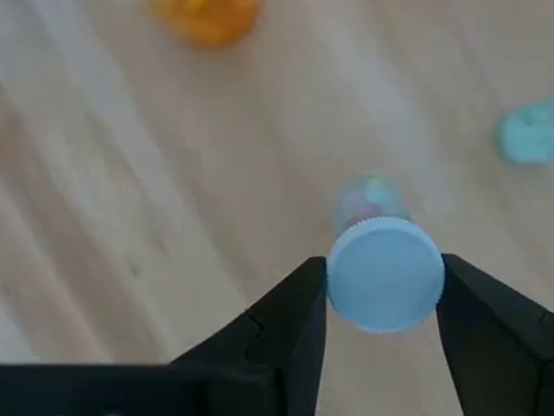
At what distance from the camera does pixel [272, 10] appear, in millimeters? About 169 millimeters.
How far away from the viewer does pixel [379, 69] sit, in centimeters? About 16.6 centimeters.
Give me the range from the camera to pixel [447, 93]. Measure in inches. About 6.4 inches.
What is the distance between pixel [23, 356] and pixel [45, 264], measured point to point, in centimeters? About 7.0 centimeters.
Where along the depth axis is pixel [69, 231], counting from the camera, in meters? About 0.337 meters.
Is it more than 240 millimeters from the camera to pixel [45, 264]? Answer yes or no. Yes.
